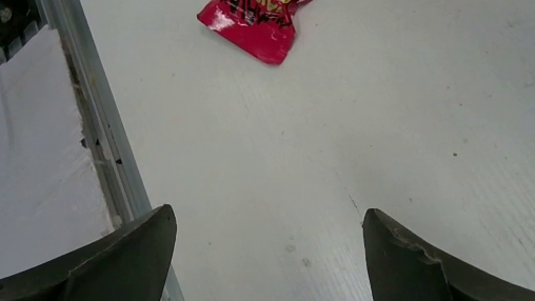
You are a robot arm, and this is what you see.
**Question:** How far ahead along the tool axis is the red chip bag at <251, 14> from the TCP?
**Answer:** 222 millimeters.

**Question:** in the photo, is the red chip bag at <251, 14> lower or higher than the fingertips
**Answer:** Higher.

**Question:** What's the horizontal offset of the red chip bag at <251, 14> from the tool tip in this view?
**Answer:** Left 23 millimeters.

